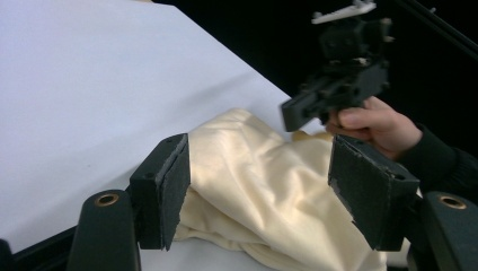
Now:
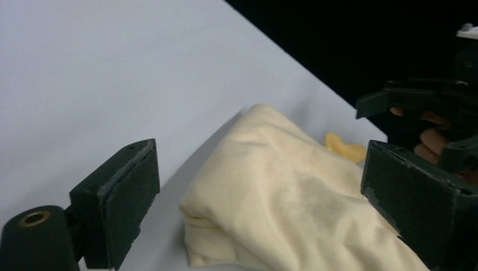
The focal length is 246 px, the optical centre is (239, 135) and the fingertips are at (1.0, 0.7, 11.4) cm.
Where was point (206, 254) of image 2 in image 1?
[184, 222]
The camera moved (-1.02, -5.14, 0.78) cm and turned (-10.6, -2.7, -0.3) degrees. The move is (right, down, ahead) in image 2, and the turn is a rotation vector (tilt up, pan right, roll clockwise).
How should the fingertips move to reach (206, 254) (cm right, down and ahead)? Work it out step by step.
Match in image 1: (184, 222)
Lens distortion: small
With the camera's turn undone = (184, 222) rotated by (10.6, 2.7, 0.3) degrees = (198, 173)
Disparity in y = 173 - 254 = -81 px
Pixels from centre = 173 - 135 = 38 px
Depth = (focal length · move down - pixels from centre · move ahead) / disparity = (246 · (-5.14) - 38 · 0.78) / (-81) = (-1264.44 - 29.64) / (-81) = -1294.08 / (-81) = 16.0 cm
Right of the camera = (x - centre x) · depth / focal length = (206 - 239) · 16.0 / 246 = -2.1 cm
Down from the camera = (y - centre y) · depth / focal length = (254 - 135) · 16.0 / 246 = 7.7 cm
Offset = (right, down, depth) - fingertips = (-2.1, 7.7, 16.0) - (1.0, 0.7, 11.4) = (-3.1, 7.0, 4.6) cm
Is that point where the fingertips would close? no
